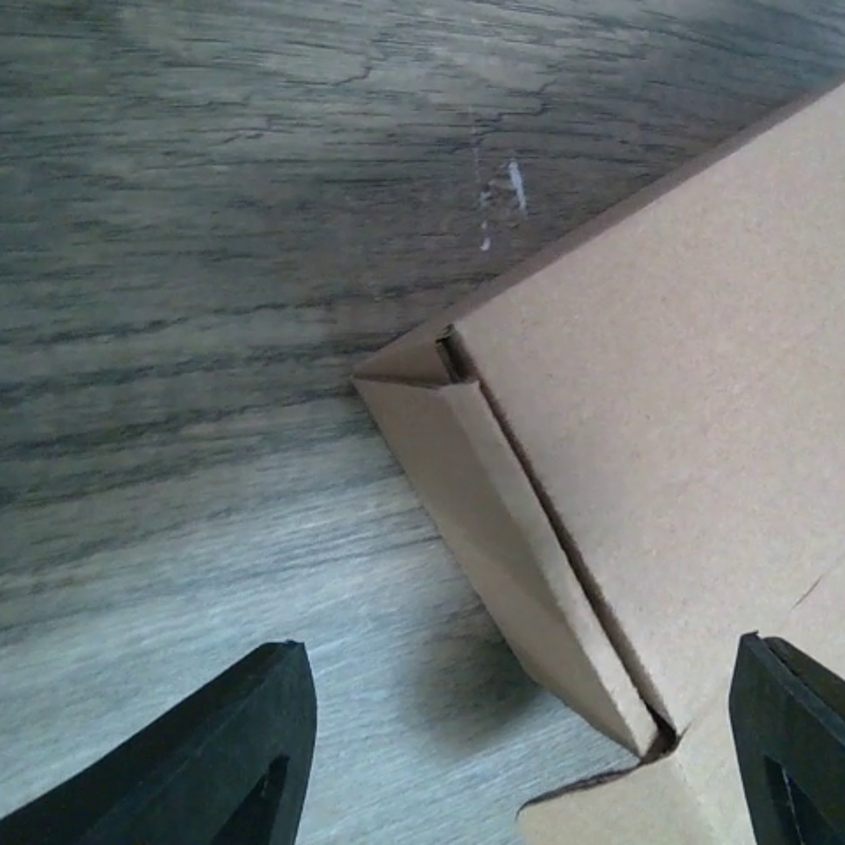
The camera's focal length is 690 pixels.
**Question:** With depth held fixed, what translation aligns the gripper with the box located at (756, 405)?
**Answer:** Right: 1.9 inches and up: 0.7 inches.

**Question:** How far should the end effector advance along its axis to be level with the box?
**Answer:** 2.3 inches.

